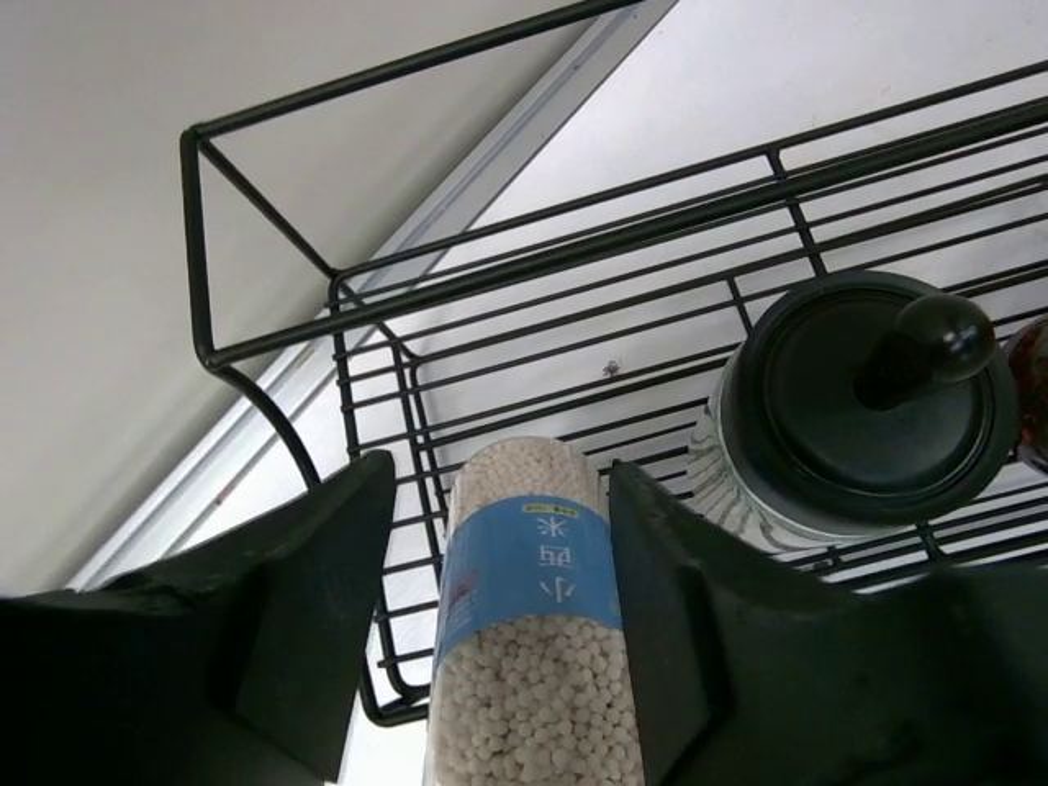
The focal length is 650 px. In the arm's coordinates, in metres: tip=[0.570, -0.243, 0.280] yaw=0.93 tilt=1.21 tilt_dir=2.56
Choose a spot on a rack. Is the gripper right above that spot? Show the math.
Rack: pixel (488, 344)
Spot straight below the gripper: (533, 507)
Gap right in the image ≈ -0.058 m
Gap up in the image ≈ 0.138 m
Image right, in the arm's axes = (cos(yaw), sin(yaw)) = (cos(0.93), sin(0.93)) = (0.598, 0.802)
Image up, in the arm's axes = (-sin(yaw), cos(yaw)) = (-0.802, 0.598)
Move = gap right * image right + gap up * image up = -0.058 * (0.598, 0.802) + 0.138 * (-0.802, 0.598) = (-0.145, 0.036) m
New position = tip + move = (0.570, -0.243) + (-0.145, 0.036) = (0.425, -0.207) m
Distance to move = sqrt((-0.145)^2 + 0.036^2) = 0.149 m
Lined up (within 0.02 m)? 0.149 >= 0.02, so no
